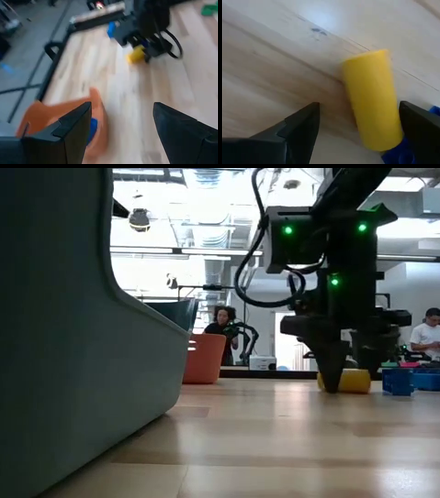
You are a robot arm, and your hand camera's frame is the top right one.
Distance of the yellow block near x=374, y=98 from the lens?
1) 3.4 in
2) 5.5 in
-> 1
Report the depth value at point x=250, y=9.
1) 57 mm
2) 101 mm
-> 2
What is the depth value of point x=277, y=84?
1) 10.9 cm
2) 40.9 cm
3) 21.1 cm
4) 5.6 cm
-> 1
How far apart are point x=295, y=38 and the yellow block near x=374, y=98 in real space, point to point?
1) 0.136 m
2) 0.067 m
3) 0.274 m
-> 2
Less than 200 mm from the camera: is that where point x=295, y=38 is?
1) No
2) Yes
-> 2
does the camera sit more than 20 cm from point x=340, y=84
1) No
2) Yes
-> 1
